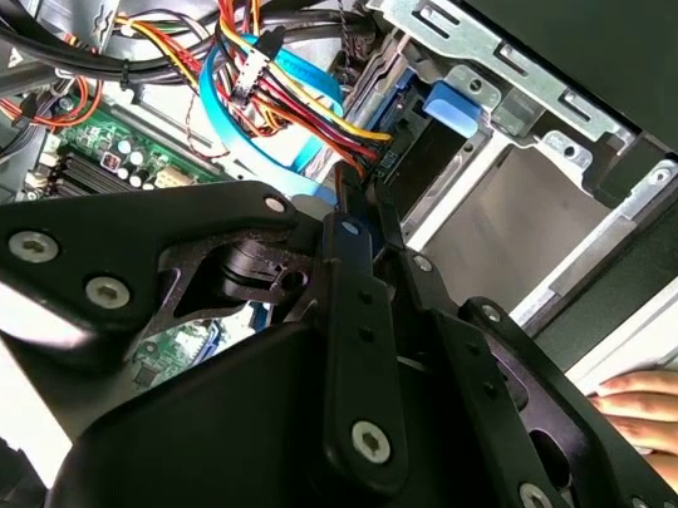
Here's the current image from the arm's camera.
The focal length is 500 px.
how far away is the surface at <322, 265> from the camera in this shot
Give it in centimeters. Number only. 10.5
For the surface at <625, 84> and the surface at <384, 457>, how much farther from the camera is the first? Give it in centimeters. Number only. 6.2
Say which is nearer to the lens: the surface at <511, 183> or the surface at <418, 210>. surface at <418, 210>
In this picture, how far from the camera is the surface at <114, 118>? Give it in centimeters. Number only. 30.0
Compute the depth of the surface at <320, 232> in camera coordinates. Give it in centimeters. Number only. 12.2
Say how far the surface at <322, 265> is from the surface at <511, 183>. Give it in centimeters. Number only. 19.3
how far is it the surface at <625, 84> to the surface at <320, 232>
Give it in centimeters. Number only. 8.7
